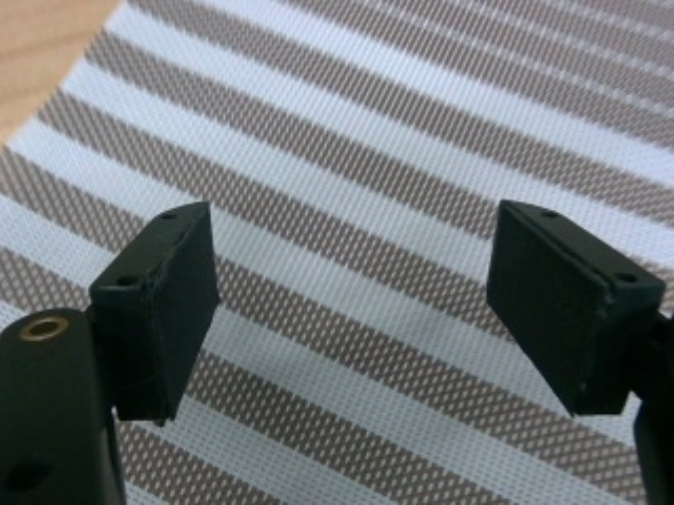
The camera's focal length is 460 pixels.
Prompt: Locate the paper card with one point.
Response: not found

